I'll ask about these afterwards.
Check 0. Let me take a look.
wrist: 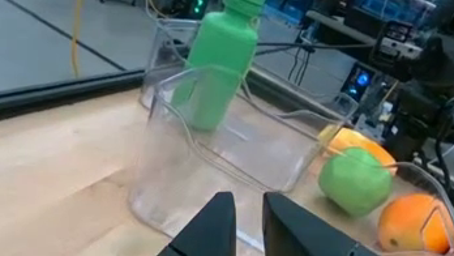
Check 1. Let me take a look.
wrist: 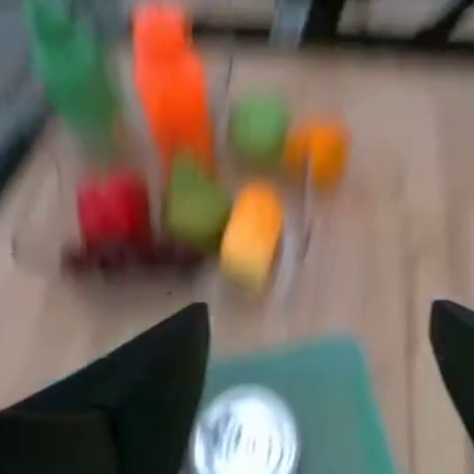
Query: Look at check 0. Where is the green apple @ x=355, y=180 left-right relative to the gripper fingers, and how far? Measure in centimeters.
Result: right by 15.4
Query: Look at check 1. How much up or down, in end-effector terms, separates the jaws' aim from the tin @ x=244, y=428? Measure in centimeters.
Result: down by 19.6
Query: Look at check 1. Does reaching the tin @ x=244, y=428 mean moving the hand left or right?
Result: left
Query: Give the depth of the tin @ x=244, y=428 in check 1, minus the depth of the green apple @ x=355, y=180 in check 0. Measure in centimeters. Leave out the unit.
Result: -14.0
